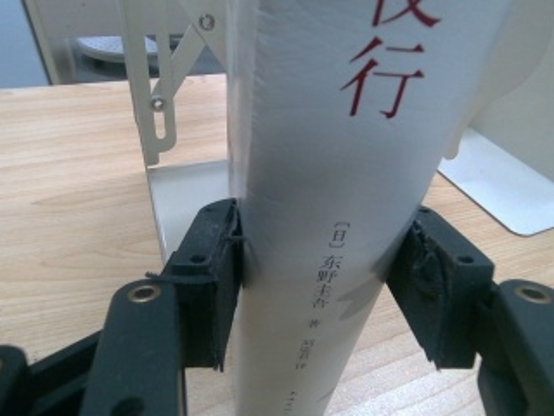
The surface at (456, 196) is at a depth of 0.283 metres.
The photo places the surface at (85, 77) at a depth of 1.643 metres.
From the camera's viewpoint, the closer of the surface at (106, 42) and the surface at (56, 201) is the surface at (56, 201).
